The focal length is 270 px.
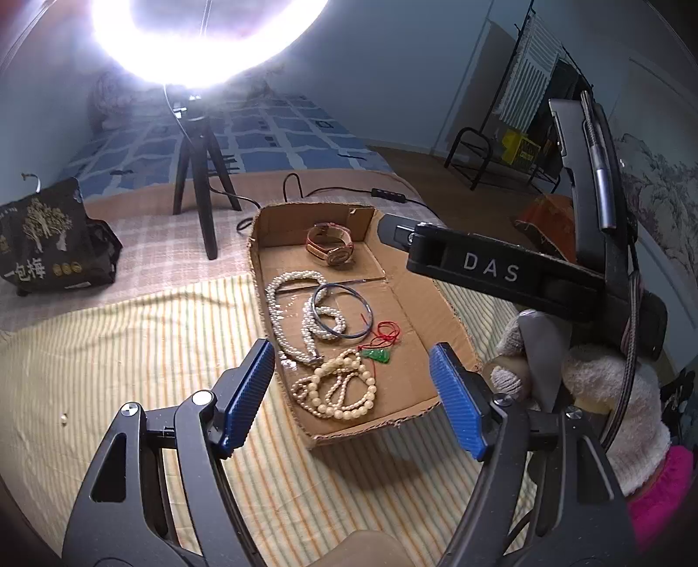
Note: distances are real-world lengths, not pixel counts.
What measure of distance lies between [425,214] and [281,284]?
33.4 cm

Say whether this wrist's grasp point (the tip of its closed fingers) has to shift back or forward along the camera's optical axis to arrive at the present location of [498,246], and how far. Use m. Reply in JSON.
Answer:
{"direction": "back", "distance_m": 0.047}

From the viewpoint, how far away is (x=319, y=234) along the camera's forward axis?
0.359 m

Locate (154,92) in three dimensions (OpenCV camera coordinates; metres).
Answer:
(-0.696, -0.654, 0.598)

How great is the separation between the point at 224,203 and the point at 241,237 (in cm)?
9.6

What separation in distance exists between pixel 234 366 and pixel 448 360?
0.668 feet

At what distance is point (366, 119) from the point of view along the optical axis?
1604mm

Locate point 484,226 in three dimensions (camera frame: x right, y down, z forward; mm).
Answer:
(743, -271, 1334)

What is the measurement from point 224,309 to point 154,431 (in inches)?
8.71

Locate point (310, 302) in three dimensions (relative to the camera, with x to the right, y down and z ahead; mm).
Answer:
(-40, 28, 281)

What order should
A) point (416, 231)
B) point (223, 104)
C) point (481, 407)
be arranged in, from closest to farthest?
point (481, 407) → point (416, 231) → point (223, 104)

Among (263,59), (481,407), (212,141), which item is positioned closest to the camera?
(481,407)

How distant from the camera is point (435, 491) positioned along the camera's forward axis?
0.181 m

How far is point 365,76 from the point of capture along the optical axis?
1.350 meters

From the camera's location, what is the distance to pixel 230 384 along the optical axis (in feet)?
0.268

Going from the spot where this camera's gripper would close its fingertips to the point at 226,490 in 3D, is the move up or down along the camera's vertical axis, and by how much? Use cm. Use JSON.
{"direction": "down", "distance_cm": 1.7}

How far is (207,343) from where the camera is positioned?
235 mm

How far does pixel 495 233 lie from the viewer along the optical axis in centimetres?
132.0

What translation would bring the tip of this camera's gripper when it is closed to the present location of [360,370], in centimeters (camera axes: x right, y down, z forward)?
(1.1, 5.4, 11.0)

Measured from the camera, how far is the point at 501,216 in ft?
4.987

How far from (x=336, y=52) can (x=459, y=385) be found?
172.2 centimetres

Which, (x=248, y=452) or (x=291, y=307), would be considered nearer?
(x=248, y=452)

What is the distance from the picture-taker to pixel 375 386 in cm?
23.4

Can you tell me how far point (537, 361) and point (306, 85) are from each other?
5.484 feet

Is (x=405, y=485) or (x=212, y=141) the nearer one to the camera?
(x=405, y=485)

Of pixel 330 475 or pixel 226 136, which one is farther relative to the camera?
pixel 226 136

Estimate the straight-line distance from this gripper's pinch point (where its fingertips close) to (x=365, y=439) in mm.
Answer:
139
